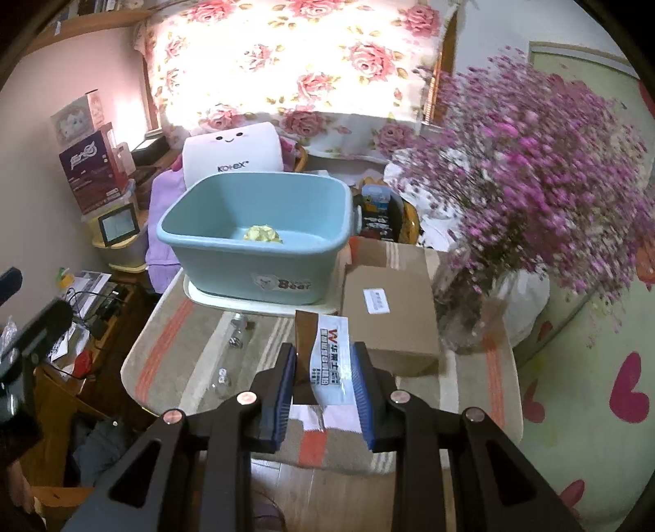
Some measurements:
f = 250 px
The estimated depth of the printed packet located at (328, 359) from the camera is 4.6 inches.
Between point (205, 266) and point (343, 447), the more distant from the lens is point (205, 266).
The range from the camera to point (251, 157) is 30.0 inches.
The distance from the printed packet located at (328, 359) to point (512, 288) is 12.1 inches.
